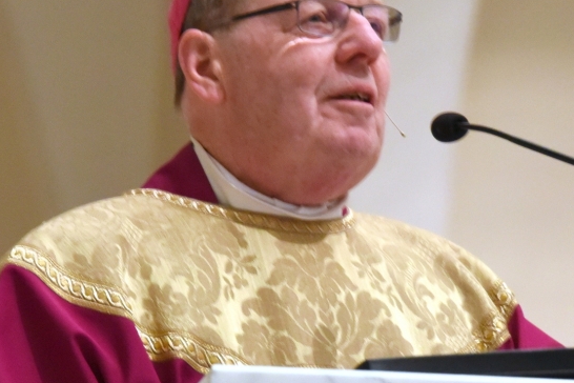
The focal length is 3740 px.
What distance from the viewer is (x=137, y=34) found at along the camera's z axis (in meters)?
15.4

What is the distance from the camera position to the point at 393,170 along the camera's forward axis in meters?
11.9

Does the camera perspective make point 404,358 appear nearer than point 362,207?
Yes

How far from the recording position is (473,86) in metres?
14.1

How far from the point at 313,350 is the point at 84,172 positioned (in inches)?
368

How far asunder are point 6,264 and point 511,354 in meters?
1.63

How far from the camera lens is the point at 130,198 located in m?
5.94

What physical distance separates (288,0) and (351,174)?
29cm

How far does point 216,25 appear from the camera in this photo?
611 centimetres

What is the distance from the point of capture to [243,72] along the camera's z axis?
5946mm

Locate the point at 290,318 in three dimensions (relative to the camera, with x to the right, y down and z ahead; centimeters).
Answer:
(1, 19, 576)

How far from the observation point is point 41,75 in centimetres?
1482

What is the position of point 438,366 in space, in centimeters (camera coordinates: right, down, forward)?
(15, 17, 365)

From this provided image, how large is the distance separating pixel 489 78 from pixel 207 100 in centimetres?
807

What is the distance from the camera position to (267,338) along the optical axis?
5668mm

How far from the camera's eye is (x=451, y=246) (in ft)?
21.4

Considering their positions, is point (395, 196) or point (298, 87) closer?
point (298, 87)

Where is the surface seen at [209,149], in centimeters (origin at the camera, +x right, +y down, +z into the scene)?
(-13, -7, 613)

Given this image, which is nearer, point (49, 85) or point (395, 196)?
point (395, 196)

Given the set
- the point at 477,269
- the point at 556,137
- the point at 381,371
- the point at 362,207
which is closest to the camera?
the point at 381,371

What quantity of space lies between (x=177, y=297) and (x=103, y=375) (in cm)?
48

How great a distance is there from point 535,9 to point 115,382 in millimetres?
9246

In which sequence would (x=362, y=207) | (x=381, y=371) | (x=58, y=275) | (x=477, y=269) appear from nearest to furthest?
(x=381, y=371) < (x=58, y=275) < (x=477, y=269) < (x=362, y=207)
